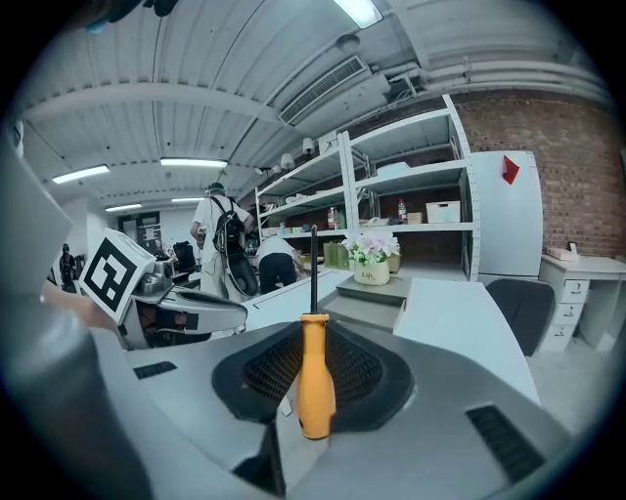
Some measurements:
I'm checking: the spot at <276, 221> further than 2 meters from the camera?
Answer:
Yes.
What's farther from the viewpoint: the spot at <367, 149> or the spot at <324, 173>?
Answer:
The spot at <324, 173>.
Please report the distance between the lens and the spot at <389, 211>. A rough figure will do.
Answer:
About 1.6 meters.
I'm trying to tell which is farther from the camera, the spot at <249, 182> or the spot at <354, 165>.
Answer:
The spot at <249, 182>.
What distance is there between the spot at <314, 370> and the spot at <367, 149>? A rough figure will do.
Answer:
About 1.8 meters.
the depth at the spot at <314, 370>? A rough figure will do.
Answer:
About 0.1 meters.
